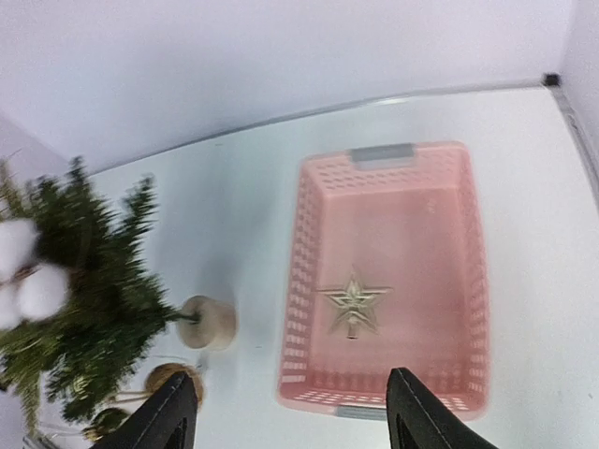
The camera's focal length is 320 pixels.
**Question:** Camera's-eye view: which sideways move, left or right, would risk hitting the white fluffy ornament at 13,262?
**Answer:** left

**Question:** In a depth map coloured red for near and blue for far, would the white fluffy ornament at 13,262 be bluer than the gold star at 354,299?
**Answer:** no

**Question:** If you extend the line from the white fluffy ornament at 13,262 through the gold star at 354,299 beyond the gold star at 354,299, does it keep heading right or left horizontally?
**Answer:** right

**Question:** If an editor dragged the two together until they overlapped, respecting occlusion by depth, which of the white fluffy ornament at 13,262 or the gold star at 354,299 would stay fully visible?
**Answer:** the white fluffy ornament

